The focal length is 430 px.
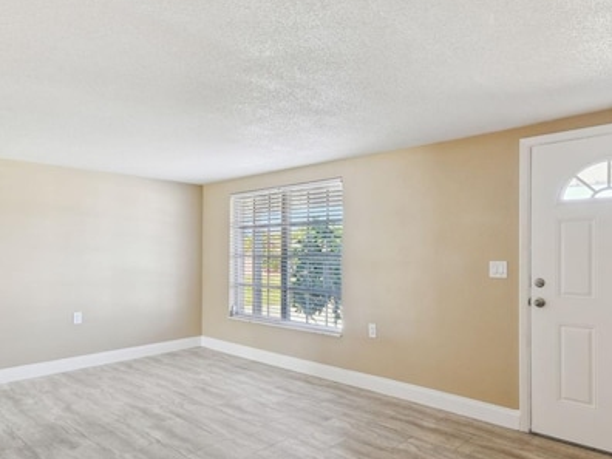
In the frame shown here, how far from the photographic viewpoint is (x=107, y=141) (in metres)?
3.90

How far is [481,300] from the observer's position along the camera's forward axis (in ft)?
11.2

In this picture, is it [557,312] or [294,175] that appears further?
[294,175]

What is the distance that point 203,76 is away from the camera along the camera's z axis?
2.49 meters

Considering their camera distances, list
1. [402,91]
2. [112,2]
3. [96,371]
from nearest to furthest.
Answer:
[112,2], [402,91], [96,371]

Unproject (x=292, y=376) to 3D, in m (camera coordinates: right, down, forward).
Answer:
(-0.14, 1.61, 4.61)

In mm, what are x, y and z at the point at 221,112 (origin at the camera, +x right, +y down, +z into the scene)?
(-578, -806, 3079)

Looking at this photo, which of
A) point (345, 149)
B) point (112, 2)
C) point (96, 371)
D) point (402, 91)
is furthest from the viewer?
point (96, 371)

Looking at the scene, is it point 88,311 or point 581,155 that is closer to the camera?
point 581,155

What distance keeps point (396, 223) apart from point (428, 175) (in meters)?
0.53

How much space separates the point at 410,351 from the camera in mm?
3847

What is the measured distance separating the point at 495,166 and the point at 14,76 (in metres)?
3.28

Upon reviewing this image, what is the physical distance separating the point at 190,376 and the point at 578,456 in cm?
362

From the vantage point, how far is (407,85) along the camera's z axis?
101 inches

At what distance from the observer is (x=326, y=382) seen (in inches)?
173

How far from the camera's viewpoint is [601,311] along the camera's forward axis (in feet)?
9.29

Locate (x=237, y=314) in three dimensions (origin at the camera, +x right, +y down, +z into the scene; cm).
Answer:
(-91, 115, 575)

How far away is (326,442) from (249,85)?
2430 millimetres

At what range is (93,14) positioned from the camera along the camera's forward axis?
190 centimetres

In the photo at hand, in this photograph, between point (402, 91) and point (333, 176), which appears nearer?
point (402, 91)

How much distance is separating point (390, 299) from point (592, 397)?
1767mm

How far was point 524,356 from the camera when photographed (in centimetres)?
315

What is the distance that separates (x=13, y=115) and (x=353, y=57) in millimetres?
2514
